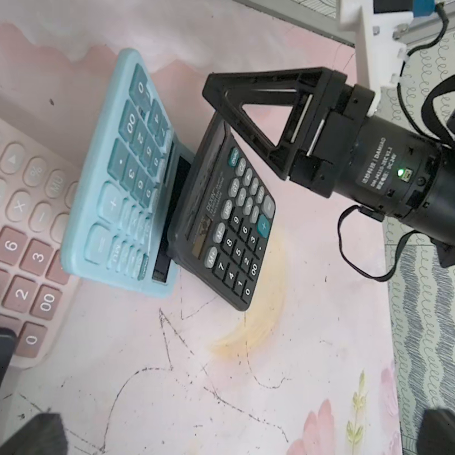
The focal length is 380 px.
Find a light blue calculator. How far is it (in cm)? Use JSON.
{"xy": [139, 162], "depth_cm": 23.0}
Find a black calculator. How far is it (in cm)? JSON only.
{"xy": [224, 212], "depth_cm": 32.0}
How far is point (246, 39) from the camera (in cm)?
39.7
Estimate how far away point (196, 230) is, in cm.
28.5
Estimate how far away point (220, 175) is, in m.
0.315
